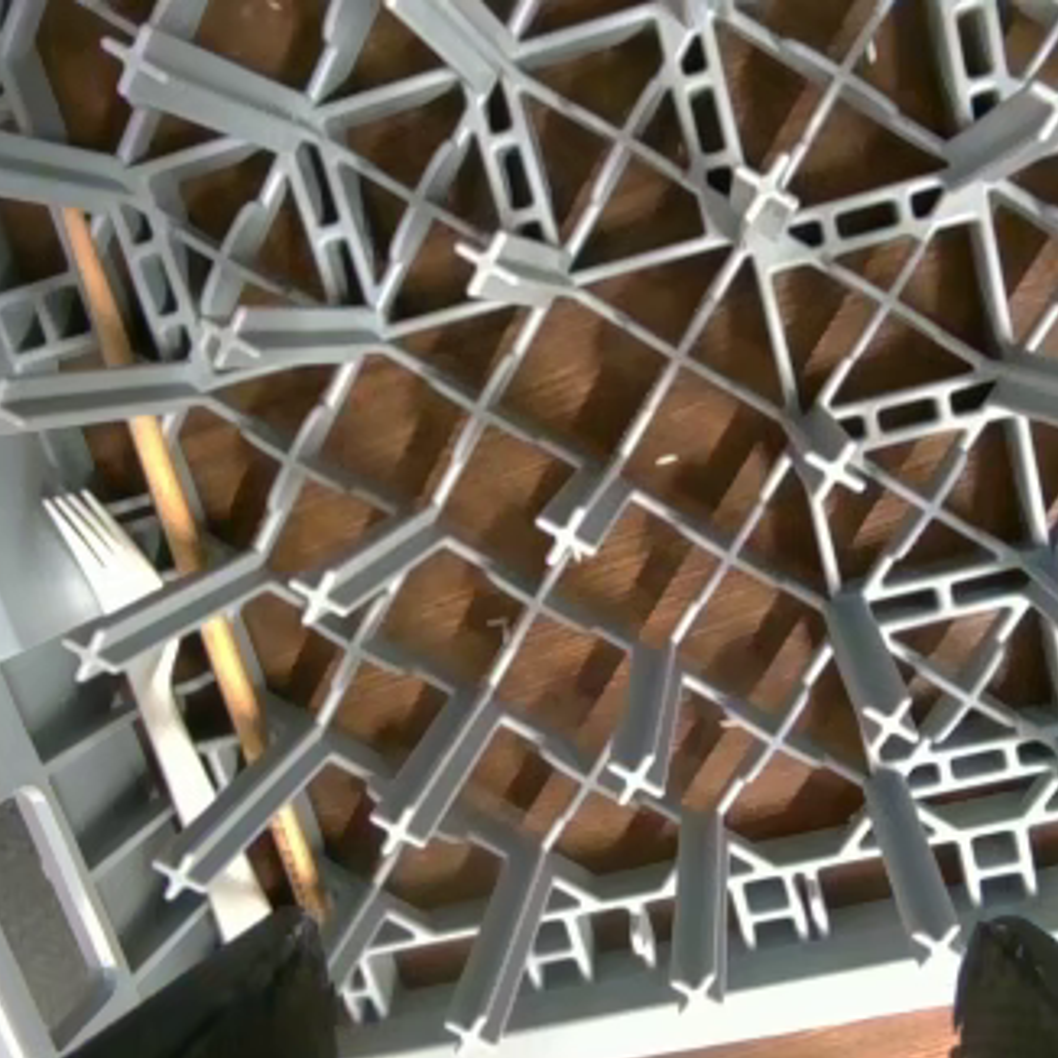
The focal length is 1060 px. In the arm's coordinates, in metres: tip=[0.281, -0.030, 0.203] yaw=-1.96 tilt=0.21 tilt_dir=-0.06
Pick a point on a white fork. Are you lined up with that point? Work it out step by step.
White fork: pixel (118, 569)
Spot straight below the gripper: (701, 545)
Offset right in the picture ≈ -0.158 m
Offset up in the picture ≈ -0.008 m
Picture right, in the arm's axes = (cos(yaw), sin(yaw)) = (cos(-1.96), sin(-1.96)) = (-0.379, -0.925)
Picture up, in the arm's axes = (-sin(yaw), cos(yaw)) = (0.925, -0.379)
Move = offset right × picture right + offset up × picture up = -0.158 × (-0.379, -0.925) + (-0.008) × (0.925, -0.379) = (0.052, 0.149) m
Goal = tip + move = (0.281, -0.030) + (0.052, 0.149) = (0.333, 0.119) m
Distance to move = √(0.052² + 0.149²) = 0.158 m
Lined up (within 0.02 m)? 0.158 ≥ 0.02, so no
